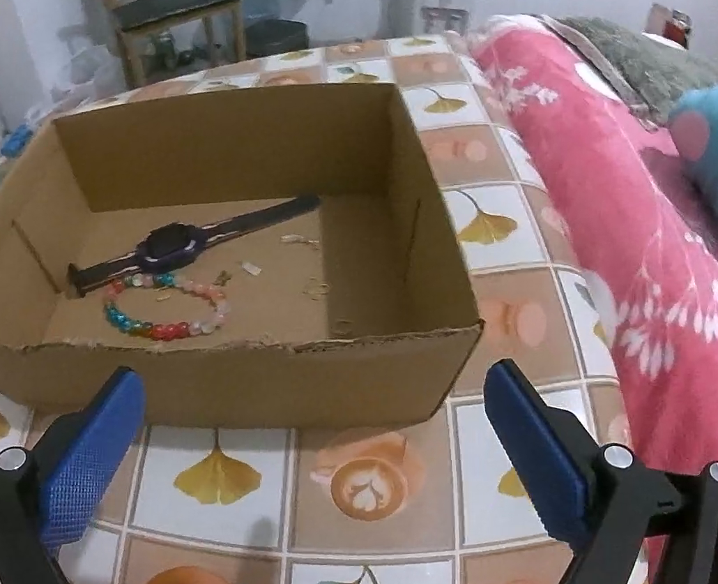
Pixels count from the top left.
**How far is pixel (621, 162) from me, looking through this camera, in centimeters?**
about 37.5 centimeters

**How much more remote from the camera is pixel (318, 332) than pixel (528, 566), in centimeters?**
about 9.5 centimeters

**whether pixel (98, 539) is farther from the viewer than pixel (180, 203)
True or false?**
false

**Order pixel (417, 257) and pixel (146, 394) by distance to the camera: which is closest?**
pixel (146, 394)

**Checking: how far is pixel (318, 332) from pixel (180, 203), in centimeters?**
about 18.7 centimeters

